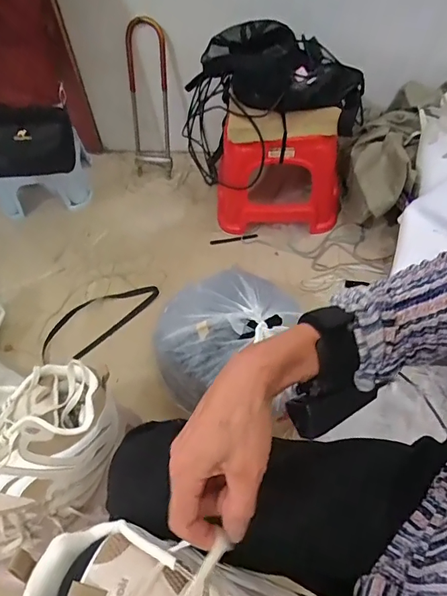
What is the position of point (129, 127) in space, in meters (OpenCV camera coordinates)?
(-0.284, -0.516, 1.321)

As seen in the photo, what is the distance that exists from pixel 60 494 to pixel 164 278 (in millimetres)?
628

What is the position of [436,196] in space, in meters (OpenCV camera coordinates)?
(0.473, -0.224, 0.967)

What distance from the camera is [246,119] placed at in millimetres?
918

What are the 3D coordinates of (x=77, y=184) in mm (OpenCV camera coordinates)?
(-421, -326, 1256)

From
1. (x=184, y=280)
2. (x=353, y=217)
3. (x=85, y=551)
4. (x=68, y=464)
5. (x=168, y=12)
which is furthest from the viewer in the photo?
(x=168, y=12)

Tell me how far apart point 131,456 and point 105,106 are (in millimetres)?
1153

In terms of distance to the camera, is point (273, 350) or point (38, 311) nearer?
point (273, 350)

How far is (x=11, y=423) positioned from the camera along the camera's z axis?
505 mm

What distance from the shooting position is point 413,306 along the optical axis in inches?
12.35

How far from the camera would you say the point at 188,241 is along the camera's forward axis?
3.773ft

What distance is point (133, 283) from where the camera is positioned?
42.90 inches

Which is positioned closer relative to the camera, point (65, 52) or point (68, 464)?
point (68, 464)

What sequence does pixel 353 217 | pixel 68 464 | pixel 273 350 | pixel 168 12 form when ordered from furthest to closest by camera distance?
pixel 168 12 → pixel 353 217 → pixel 68 464 → pixel 273 350

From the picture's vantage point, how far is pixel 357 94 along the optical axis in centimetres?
96.9

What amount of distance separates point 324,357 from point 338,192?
917 mm

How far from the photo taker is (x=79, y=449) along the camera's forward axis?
501mm

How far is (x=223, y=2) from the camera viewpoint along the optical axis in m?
1.20

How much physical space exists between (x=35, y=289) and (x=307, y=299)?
67.9cm

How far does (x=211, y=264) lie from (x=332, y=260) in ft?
1.01

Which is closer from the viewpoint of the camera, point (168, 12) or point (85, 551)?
point (85, 551)

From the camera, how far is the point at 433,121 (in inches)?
43.55

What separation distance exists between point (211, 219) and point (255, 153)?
9.47 inches
